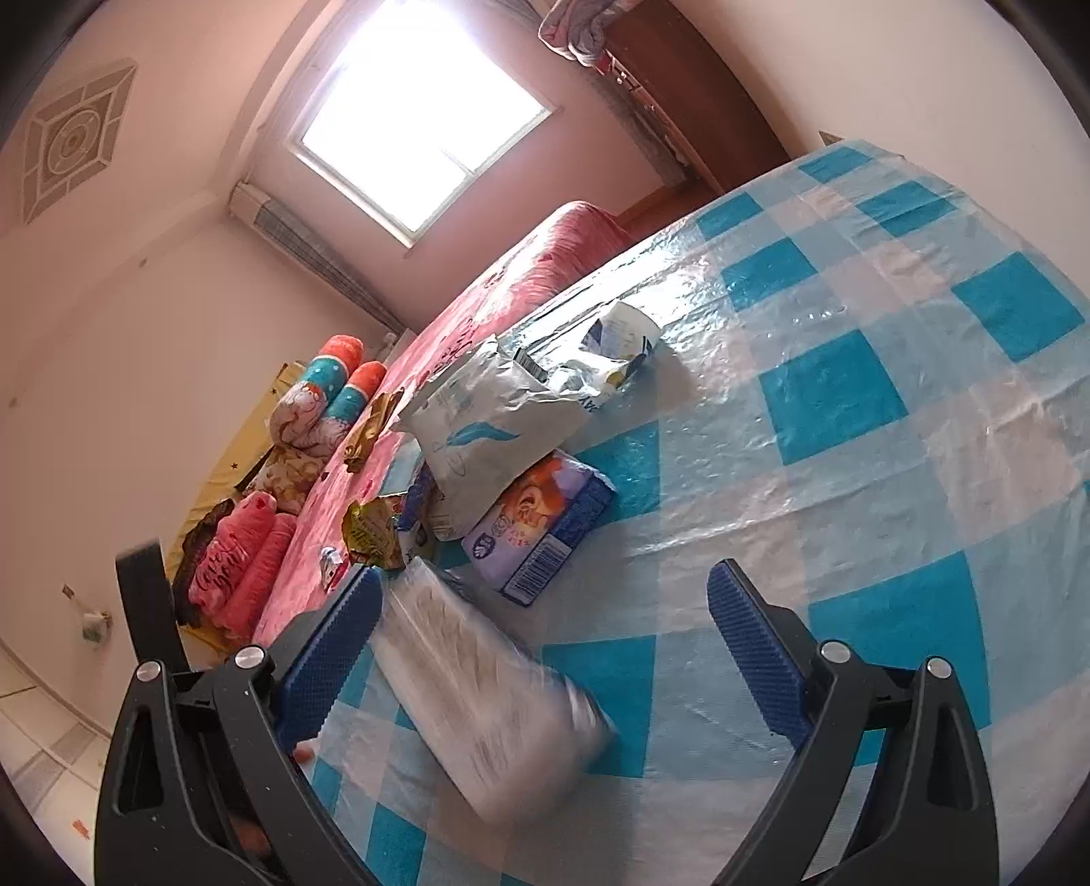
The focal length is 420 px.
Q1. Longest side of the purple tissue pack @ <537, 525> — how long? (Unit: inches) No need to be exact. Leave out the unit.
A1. 3

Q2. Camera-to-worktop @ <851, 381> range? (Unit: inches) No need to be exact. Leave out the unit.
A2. 5

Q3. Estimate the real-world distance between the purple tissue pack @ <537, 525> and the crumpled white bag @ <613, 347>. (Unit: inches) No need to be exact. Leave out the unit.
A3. 5

